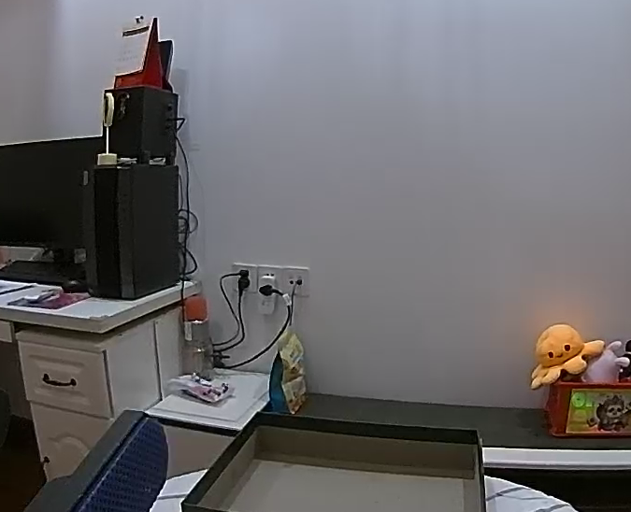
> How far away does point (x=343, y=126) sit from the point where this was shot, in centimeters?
161.3 cm
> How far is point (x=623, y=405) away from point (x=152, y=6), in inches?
73.3 in
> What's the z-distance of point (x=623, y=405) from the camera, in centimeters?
129.0 cm
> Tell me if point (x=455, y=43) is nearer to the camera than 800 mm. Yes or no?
no
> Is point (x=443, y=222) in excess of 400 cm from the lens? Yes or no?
no
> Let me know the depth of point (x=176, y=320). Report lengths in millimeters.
1641 mm
